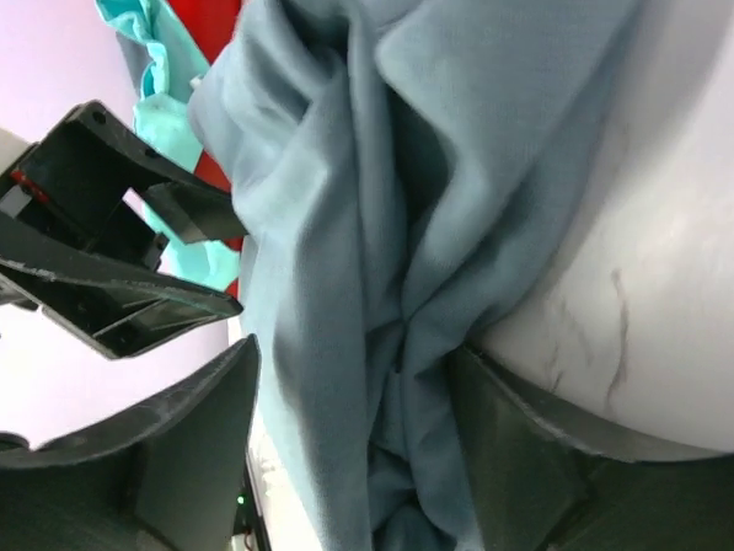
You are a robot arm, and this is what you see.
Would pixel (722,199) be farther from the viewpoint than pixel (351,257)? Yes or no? No.
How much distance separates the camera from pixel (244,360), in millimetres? 129 mm.
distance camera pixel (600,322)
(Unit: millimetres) 101 mm.
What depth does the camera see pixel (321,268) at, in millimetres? 123 mm.
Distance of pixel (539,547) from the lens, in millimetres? 77 mm.
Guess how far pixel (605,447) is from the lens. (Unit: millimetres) 68 mm.
